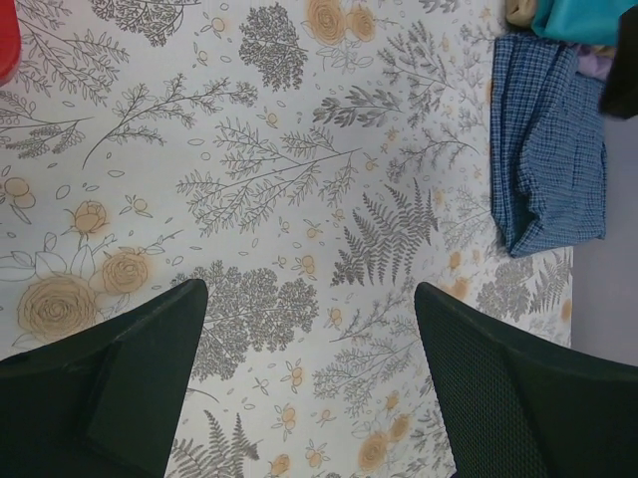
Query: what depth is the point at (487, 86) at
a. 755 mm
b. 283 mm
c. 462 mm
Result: c. 462 mm
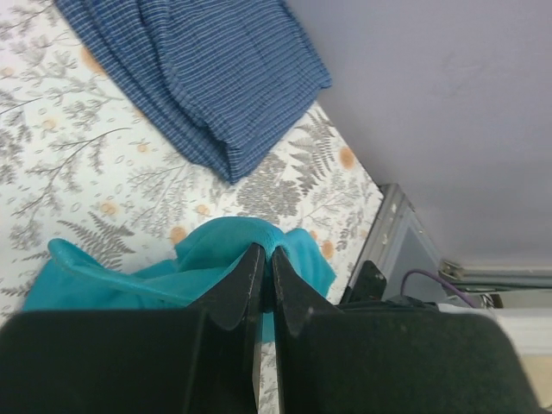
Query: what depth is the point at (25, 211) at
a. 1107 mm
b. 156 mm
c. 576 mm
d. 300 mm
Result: d. 300 mm
